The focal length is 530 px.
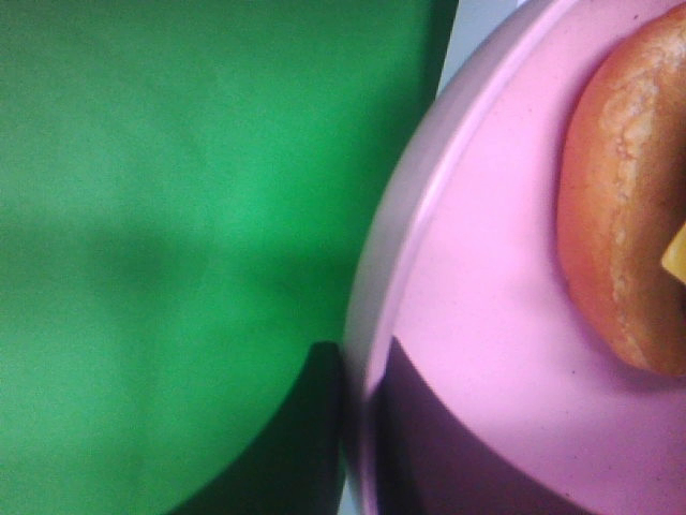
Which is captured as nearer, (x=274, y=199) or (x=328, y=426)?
(x=328, y=426)

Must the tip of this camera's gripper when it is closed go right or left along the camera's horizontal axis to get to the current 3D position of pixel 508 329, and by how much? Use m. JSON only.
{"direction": "right", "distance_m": 0.044}

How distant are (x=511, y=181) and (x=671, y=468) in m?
0.12

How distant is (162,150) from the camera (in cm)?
15.6

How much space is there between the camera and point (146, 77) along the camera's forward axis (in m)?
0.15

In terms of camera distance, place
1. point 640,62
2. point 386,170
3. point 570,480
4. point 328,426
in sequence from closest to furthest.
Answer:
point 328,426
point 640,62
point 570,480
point 386,170

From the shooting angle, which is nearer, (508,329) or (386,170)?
(508,329)

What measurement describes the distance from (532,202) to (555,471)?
80mm

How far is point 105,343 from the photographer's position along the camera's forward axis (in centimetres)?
15.7

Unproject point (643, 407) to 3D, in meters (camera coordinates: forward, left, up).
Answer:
(0.167, -0.092, -0.052)

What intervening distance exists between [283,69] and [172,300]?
0.262 ft

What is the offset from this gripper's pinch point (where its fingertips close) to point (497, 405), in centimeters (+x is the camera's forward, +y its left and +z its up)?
(2.4, -4.1, -1.3)

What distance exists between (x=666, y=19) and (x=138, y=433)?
0.598ft

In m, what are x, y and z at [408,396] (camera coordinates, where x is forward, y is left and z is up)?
(0.090, -0.011, -0.027)

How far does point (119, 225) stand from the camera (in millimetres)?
153

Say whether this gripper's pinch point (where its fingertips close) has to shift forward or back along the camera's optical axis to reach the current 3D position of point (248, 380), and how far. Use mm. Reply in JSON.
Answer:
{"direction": "forward", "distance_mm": 61}

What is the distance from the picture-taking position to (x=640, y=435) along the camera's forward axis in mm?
167

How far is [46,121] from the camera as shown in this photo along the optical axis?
0.14 metres

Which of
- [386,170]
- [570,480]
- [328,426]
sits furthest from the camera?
[386,170]

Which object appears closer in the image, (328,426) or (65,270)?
(328,426)

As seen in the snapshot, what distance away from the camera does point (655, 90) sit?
0.12 metres

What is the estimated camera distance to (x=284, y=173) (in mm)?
175

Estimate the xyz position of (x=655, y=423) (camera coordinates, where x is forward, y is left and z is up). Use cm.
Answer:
(16.9, -9.7, -5.8)

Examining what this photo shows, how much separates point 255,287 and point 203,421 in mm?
46

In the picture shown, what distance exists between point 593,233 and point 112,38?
0.14m

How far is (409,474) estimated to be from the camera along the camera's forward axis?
7.0cm

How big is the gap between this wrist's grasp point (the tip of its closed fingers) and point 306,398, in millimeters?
32
